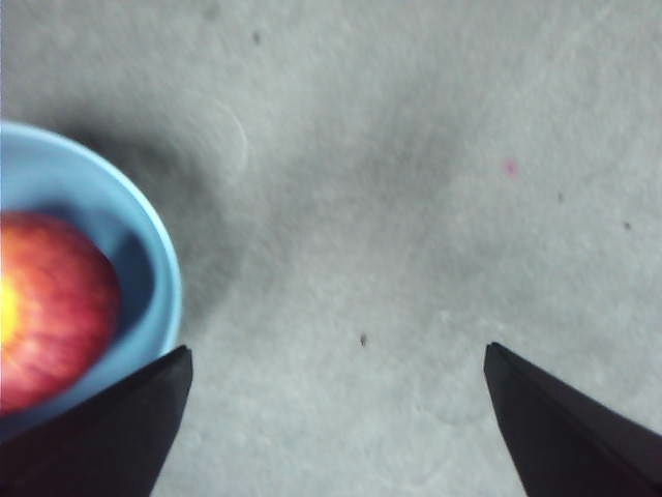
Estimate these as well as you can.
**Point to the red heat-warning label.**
red heat-warning label not found

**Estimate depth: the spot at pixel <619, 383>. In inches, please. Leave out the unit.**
11.2

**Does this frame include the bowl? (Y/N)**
Y

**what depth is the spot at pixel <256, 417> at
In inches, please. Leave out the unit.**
8.9

